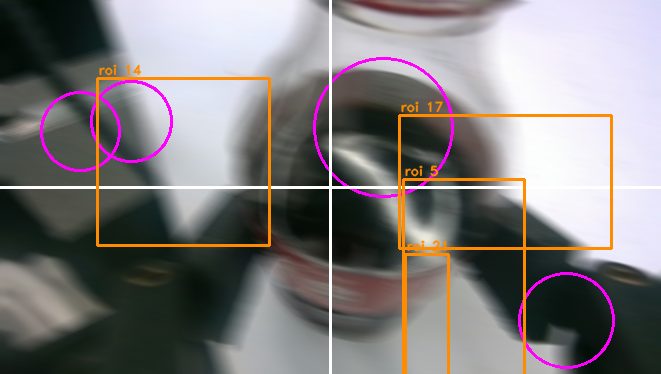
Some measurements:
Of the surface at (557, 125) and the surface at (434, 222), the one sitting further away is the surface at (557, 125).
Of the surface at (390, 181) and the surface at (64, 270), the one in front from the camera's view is the surface at (390, 181).
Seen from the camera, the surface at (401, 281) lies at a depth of 7.3 cm.
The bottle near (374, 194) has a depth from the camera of 7.1 cm.
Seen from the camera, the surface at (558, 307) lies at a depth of 7.4 cm.
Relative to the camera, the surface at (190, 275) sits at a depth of 7.1 cm.
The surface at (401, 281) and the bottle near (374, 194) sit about 2.0 cm from each other.
